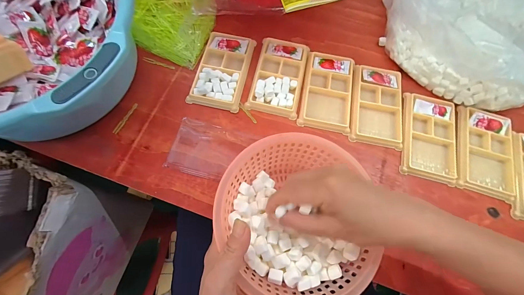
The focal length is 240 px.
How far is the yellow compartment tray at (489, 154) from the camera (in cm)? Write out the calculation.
Opposite edges: (486, 111), (486, 194)
Real size ≈ 12.4 cm
Apparent size = 194 − 111 = 83 px
Distance = focal length × real size ÷ apparent size = 240 × 12.4 ÷ 83 = 35.9 cm
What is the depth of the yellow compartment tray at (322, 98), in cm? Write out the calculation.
Opposite edges: (336, 55), (323, 129)
Real size ≈ 12.1 cm
Apparent size = √((336 − 323)² + (129 − 55)²) = 75 px
Distance = focal length × real size ÷ apparent size = 240 × 12.1 ÷ 75 = 38.7 cm
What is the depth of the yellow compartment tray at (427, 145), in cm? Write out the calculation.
Opposite edges: (432, 98), (427, 179)
Real size ≈ 12.5 cm
Apparent size = √((432 − 427)² + (179 − 98)²) = 81 px
Distance = focal length × real size ÷ apparent size = 240 × 12.5 ÷ 81 = 37.0 cm
